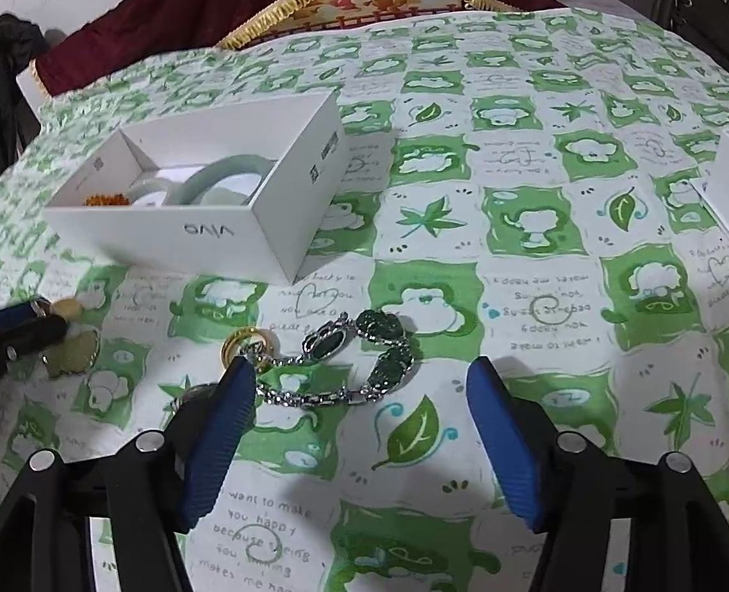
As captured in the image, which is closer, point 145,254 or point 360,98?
point 145,254

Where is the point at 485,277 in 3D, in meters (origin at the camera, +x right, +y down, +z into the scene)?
(0.047, -0.007, 0.150)

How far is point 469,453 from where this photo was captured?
113mm

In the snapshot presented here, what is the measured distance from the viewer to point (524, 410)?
0.088 metres

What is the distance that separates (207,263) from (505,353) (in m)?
0.132

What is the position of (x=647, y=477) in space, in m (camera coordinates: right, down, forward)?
(0.063, 0.042, 0.064)

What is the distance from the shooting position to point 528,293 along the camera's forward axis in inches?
5.56

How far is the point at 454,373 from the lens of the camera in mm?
130

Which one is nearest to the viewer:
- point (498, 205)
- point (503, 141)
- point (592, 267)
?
point (592, 267)

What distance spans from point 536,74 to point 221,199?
242mm

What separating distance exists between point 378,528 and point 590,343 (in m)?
0.094

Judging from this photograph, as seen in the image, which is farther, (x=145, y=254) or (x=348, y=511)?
(x=145, y=254)

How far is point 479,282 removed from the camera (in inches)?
5.86

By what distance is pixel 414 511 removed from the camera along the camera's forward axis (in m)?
0.105

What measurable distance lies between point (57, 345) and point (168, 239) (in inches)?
3.99

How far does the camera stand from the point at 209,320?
0.541 feet

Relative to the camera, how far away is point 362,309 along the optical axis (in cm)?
15.4
